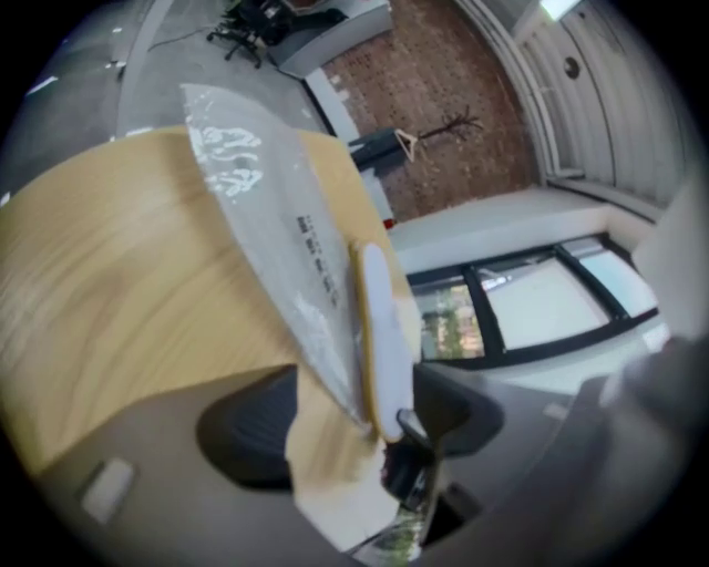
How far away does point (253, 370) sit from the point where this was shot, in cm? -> 9.4 cm
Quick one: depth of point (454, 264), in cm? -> 128.6 cm
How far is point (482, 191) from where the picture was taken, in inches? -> 65.4 in
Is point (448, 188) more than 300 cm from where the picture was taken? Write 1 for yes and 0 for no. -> 0
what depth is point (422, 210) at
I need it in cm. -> 208.2 cm
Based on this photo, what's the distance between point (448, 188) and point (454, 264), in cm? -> 122.6 cm
